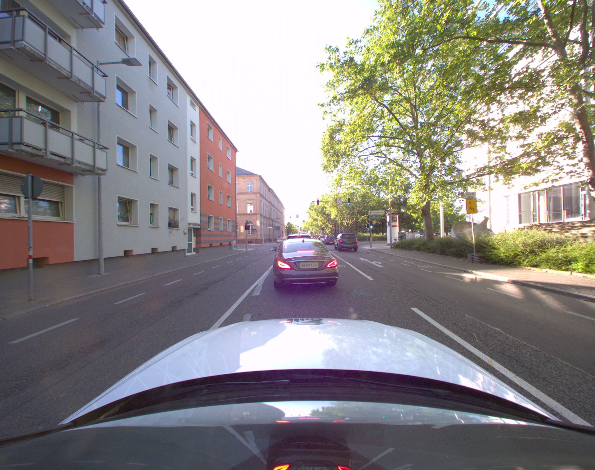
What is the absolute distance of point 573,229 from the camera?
13.8 metres

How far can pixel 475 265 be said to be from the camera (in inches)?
396

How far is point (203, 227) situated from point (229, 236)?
644 centimetres

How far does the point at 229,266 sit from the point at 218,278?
3.42 meters

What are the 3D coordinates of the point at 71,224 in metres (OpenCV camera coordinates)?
(-8.42, -0.34, 8.16)

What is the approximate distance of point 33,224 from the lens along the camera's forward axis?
6981mm

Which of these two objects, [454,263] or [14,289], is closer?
[14,289]

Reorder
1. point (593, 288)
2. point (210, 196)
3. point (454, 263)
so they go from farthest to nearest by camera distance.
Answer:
1. point (210, 196)
2. point (454, 263)
3. point (593, 288)

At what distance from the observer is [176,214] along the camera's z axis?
15.1 metres

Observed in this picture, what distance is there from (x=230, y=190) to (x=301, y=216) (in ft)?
77.4

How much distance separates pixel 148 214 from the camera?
479 inches

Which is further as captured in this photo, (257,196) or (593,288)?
(257,196)

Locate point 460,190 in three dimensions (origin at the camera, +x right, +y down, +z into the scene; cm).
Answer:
(1215, -330, 1704)

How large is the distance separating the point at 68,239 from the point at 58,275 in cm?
126

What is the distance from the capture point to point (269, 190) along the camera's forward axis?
5715 cm

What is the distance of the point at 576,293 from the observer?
5581mm

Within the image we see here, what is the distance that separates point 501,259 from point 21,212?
18.0 meters

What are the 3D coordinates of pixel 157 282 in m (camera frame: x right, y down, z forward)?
(-5.19, 1.74, 8.04)

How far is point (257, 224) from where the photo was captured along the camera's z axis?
146 ft

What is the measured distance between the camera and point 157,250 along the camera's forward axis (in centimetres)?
1294

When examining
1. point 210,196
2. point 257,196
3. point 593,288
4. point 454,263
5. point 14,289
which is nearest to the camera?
point 593,288

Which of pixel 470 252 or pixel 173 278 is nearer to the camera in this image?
pixel 173 278

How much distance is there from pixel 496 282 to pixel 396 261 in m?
5.67
